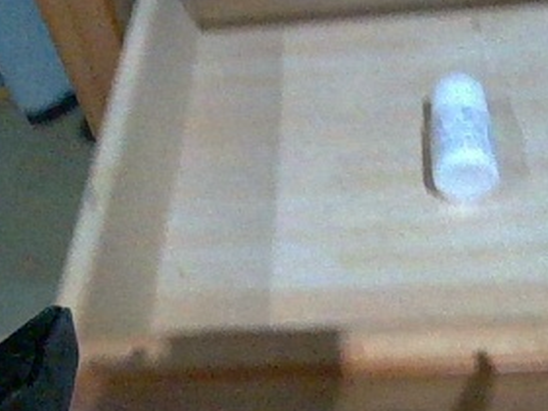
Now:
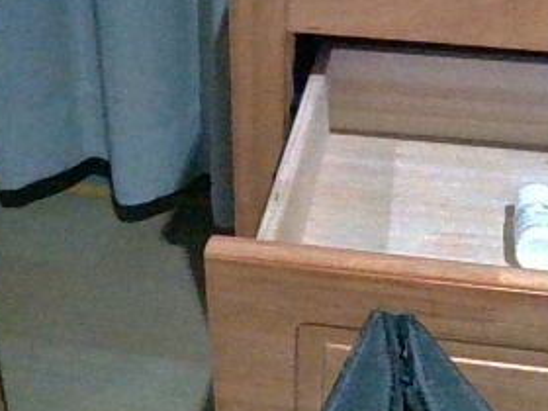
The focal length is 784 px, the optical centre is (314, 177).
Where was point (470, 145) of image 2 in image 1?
[377, 17]
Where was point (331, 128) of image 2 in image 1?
[202, 24]
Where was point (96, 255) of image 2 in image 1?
[12, 172]
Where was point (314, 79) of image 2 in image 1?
out of view
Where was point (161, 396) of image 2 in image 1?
hidden
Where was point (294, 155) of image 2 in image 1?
[120, 121]
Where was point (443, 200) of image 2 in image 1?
[345, 108]
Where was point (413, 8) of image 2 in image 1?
out of view
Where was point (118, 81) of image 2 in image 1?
out of view
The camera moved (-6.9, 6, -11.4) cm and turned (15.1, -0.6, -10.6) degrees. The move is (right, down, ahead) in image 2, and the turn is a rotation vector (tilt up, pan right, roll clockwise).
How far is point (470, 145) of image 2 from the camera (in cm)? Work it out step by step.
In image 1: (377, 17)
Lens distortion: small
Without the rotation = (377, 17) rotated by (-15.1, 0.6, 10.6) degrees = (393, 239)
Disparity in y = 239 - 145 = 94 px
Pixels from centre = 239 - 177 = 62 px
Depth = (focal length * move down - pixels from centre * move ahead) / disparity = (784 * 6 - 62 * (-11.4)) / 94 = (4704 - (-706.8)) / 94 = 5410.8 / 94 = 57.6 cm
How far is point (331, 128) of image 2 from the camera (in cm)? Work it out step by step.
In image 1: (202, 24)
Lens distortion: small
Without the rotation = (202, 24) rotated by (-15.1, 0.6, 10.6) degrees = (223, 215)
Disparity in x = 223 - 331 = -108 px
Pixels from centre = 223 - 314 = -91 px
Depth = (focal length * move right - pixels from centre * move ahead) / disparity = (784 * (-6.9) - (-91) * (-11.4)) / (-108) = (-5409.6 - 1037.4) / (-108) = -6447 / (-108) = 59.7 cm
